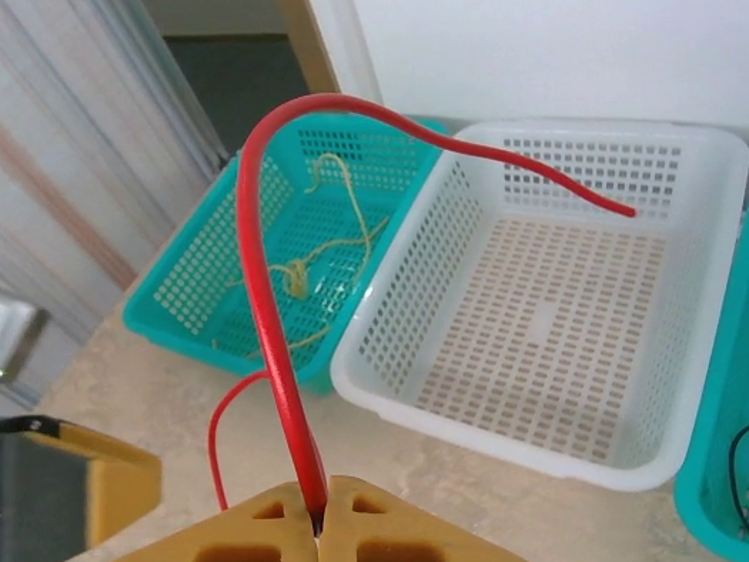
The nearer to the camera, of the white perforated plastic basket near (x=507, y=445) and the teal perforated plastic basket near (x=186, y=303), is the white perforated plastic basket.
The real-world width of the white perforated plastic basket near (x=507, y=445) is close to 0.27 m.
